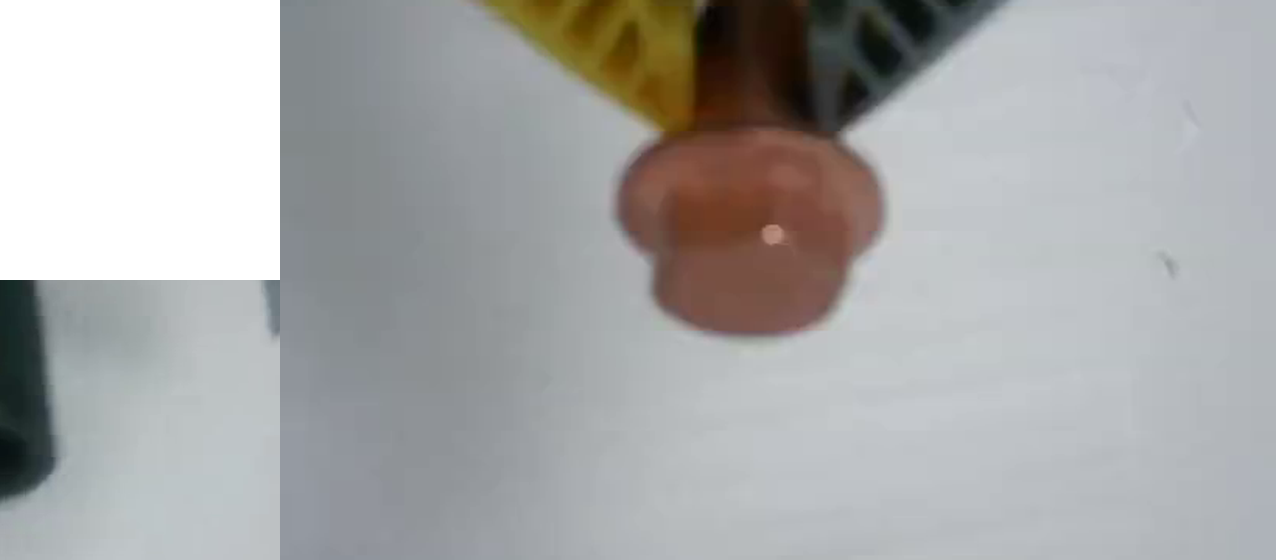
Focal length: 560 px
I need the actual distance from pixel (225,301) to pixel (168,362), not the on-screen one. 2.0 cm
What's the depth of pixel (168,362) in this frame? 14.1 cm
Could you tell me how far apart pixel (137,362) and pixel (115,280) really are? 2.1 cm
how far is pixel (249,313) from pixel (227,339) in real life 0.8 cm
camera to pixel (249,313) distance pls 13.4 cm
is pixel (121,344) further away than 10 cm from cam Yep
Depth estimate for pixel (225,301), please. 13.3 cm
